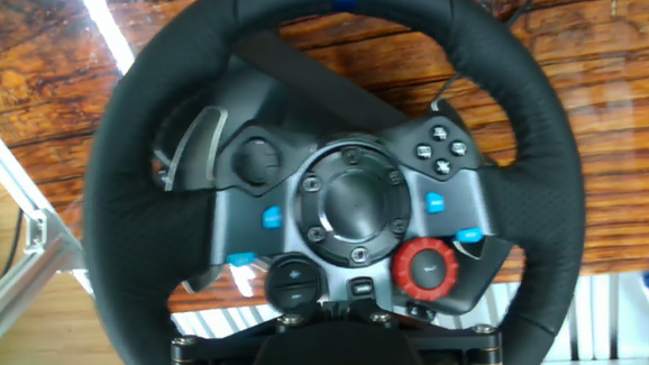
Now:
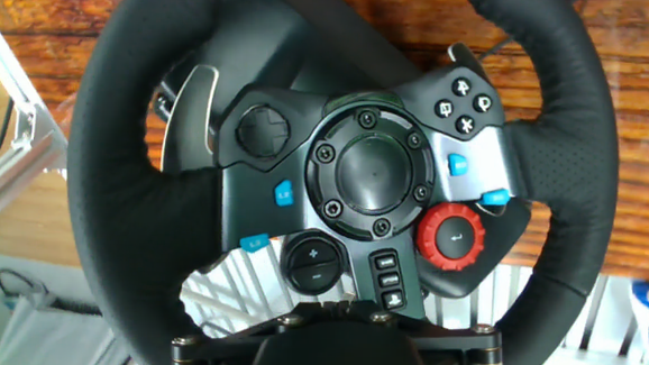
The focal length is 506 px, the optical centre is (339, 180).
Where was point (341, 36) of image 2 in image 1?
[320, 82]
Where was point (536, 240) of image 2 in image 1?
hidden
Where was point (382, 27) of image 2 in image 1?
[355, 73]
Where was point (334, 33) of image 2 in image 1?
[312, 81]
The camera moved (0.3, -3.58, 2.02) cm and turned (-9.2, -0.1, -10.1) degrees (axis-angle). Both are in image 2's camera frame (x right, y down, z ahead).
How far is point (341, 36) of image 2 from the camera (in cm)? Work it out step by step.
Match in image 1: (320, 82)
Lens distortion: small
Without the rotation = (320, 82) rotated by (9.2, 0.1, 10.1) degrees = (346, -7)
Shift in y = -7 - 36 = -43 px
Pixels from centre = -7 - 180 = -187 px
Depth = (focal length * move down - pixels from centre * move ahead) / shift = (506 * (-3.58) - (-187) * 2.02) / (-43) = (-1811.48 - (-377.74)) / (-43) = -1433.74 / (-43) = 33.3 cm
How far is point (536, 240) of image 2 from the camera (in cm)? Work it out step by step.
Match in image 1: hidden, so can't triangulate
Depth: about 49.1 cm
